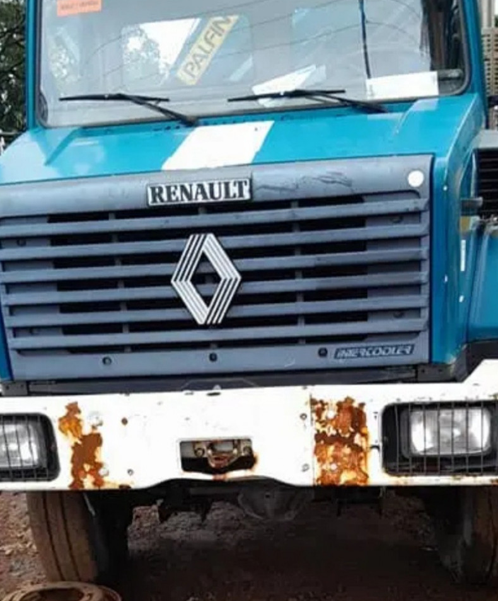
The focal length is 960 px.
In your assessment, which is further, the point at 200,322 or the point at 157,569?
the point at 157,569

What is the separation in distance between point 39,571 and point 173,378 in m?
1.76

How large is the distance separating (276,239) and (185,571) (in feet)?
6.53

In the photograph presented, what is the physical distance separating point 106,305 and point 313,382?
29.1 inches

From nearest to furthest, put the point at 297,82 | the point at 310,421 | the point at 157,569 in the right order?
the point at 310,421
the point at 297,82
the point at 157,569

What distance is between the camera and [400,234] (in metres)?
2.99

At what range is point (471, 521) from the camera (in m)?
3.62

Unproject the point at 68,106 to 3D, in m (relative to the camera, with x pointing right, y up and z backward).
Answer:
(-0.75, 0.80, -3.94)

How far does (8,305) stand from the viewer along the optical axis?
328cm

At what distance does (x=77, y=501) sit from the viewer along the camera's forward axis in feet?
12.5

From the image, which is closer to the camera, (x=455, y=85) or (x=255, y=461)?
(x=255, y=461)

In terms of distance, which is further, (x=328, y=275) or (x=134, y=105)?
(x=134, y=105)

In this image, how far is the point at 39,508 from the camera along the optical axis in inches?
150

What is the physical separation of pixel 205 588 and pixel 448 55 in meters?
2.47

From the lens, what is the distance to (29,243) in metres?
3.22

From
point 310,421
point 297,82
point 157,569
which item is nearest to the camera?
point 310,421

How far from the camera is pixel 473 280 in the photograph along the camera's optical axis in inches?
138

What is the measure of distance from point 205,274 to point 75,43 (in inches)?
58.0

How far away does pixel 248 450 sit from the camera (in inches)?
121

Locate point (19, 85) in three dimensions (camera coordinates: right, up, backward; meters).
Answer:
(-4.39, 4.12, -18.27)

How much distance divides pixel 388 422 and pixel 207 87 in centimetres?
157

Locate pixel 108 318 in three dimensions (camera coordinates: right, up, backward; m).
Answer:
(-0.47, -0.06, -3.21)

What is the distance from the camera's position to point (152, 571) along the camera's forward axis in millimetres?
4421
